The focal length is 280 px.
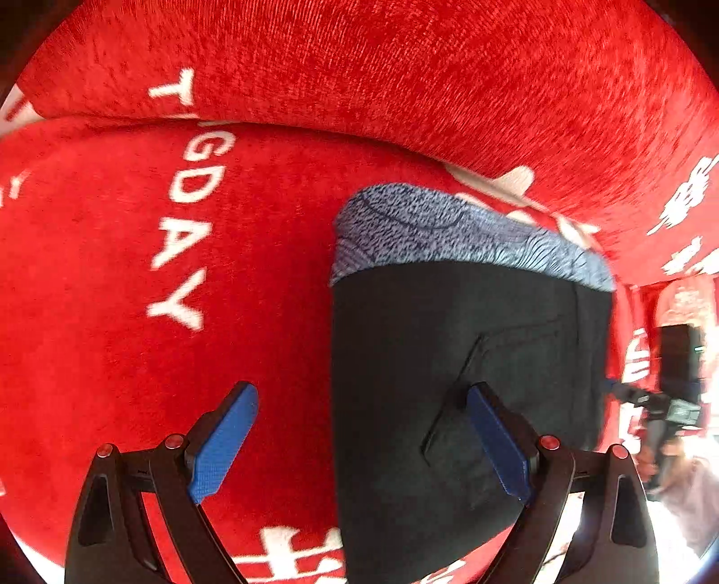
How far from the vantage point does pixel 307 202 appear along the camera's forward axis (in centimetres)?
16.9

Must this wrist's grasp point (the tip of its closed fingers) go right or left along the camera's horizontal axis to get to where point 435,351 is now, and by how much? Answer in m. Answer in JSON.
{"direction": "right", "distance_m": 0.036}

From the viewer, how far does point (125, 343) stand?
0.122 metres

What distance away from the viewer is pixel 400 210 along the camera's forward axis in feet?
0.428

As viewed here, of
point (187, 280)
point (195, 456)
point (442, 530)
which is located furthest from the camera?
point (187, 280)

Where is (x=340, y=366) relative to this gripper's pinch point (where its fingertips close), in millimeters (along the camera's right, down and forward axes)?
(-7, -4, 0)

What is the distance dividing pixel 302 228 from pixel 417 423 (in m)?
0.129

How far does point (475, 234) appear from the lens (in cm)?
13.3

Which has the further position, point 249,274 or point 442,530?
point 249,274

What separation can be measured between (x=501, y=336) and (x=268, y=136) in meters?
0.196

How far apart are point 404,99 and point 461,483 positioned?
0.221 metres

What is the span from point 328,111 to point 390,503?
0.227 metres

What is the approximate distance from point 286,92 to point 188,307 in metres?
0.142

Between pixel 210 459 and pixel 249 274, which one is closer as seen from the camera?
pixel 210 459

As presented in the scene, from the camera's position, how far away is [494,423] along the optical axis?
0.080 meters

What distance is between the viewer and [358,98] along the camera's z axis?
5.43 inches

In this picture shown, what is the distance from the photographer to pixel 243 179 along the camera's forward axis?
156mm

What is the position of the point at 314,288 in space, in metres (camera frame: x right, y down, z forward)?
(-0.025, -0.009, 0.166)

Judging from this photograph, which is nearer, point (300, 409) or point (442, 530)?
point (442, 530)

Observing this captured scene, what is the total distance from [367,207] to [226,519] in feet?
0.694

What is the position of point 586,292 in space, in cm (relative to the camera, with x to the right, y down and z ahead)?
(18.8, -0.9, 16.9)

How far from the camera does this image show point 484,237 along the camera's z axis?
134 millimetres

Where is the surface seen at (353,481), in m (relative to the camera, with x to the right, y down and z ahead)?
(-0.001, 0.087, 0.115)

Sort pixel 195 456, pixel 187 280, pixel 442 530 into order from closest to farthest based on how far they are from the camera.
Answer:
1. pixel 195 456
2. pixel 442 530
3. pixel 187 280

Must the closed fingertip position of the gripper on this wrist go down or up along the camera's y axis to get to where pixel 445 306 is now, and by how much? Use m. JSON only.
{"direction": "up", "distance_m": 0.033}

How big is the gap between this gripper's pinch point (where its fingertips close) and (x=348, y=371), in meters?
0.005

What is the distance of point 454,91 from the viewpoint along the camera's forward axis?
128mm
